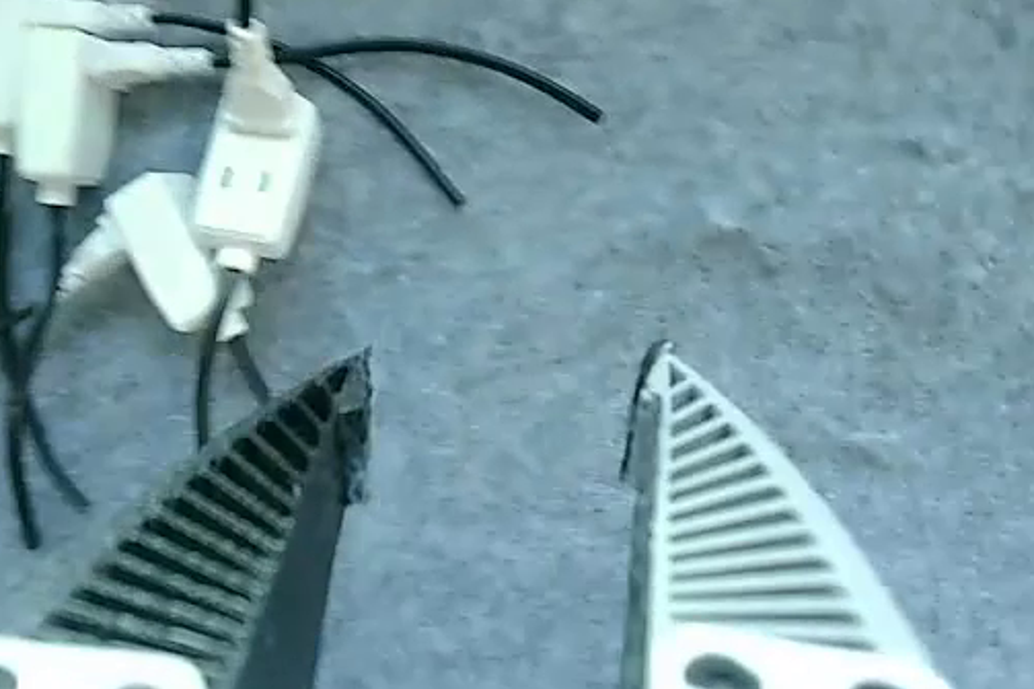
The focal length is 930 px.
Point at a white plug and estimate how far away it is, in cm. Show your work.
Pixel: (260, 163)
Edges: (242, 249), (278, 65)
Size in the image = sqrt((278 - 242)^2 + (249 - 65)^2) = 187 px
True size: about 5.6 cm
Distance = focal length * true size / size in the image = 930 * 5.6 / 187 = 27.9 cm
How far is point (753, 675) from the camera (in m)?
0.07
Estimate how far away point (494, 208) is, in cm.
29.1
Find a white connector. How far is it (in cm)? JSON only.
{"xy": [72, 70], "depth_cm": 29.9}
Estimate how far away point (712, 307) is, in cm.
27.6
